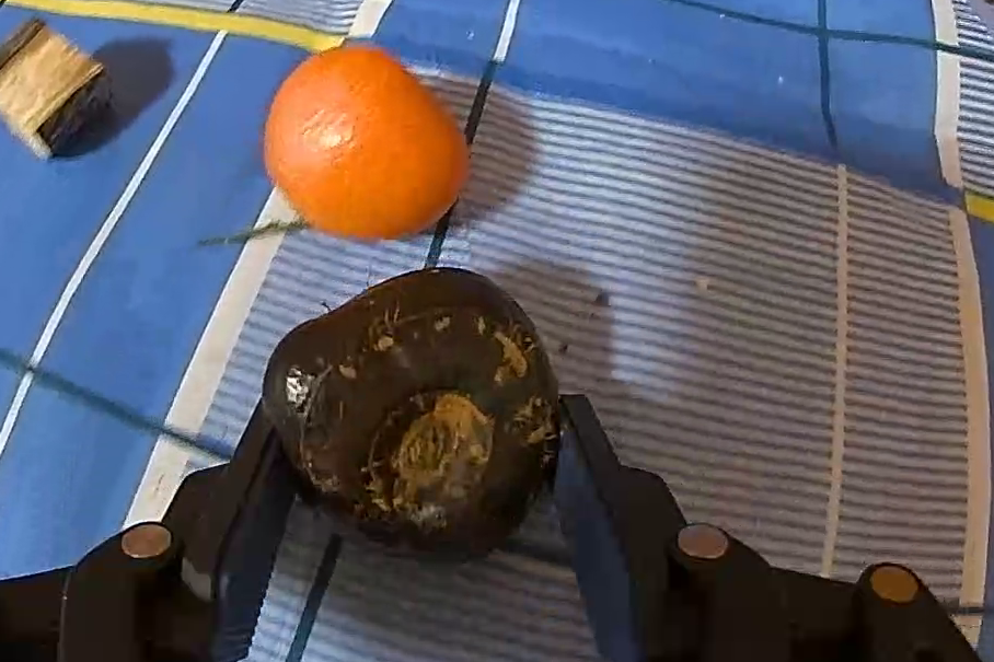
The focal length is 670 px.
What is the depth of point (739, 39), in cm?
17.2
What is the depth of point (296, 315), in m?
0.137
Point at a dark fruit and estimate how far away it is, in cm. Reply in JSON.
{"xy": [414, 405], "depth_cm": 9.4}
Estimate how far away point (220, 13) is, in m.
0.185
